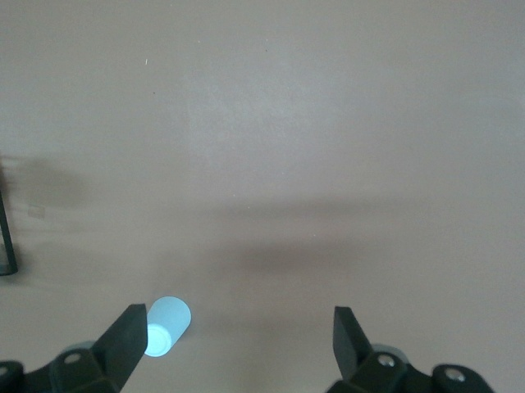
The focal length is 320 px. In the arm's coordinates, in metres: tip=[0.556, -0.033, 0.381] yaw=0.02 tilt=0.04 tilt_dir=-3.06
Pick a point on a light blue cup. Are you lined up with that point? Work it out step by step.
Light blue cup: pixel (168, 314)
Spot straight below the gripper: (264, 205)
Gap right in the image ≈ -0.163 m
Gap up in the image ≈ -0.178 m
Image right, in the arm's axes = (cos(yaw), sin(yaw)) = (cos(0.02), sin(0.02)) = (1.000, 0.020)
Image up, in the arm's axes = (-sin(yaw), cos(yaw)) = (-0.020, 1.000)
Move = gap right * image right + gap up * image up = -0.163 * (1.000, 0.020) + (-0.178) * (-0.020, 1.000) = (-0.159, -0.181) m
Target = tip + move = (0.556, -0.033) + (-0.159, -0.181) = (0.397, -0.214) m
Distance to move = sqrt((-0.159)^2 + (-0.181)^2) = 0.241 m
Lined up (within 0.02 m)? 0.241 >= 0.02, so no
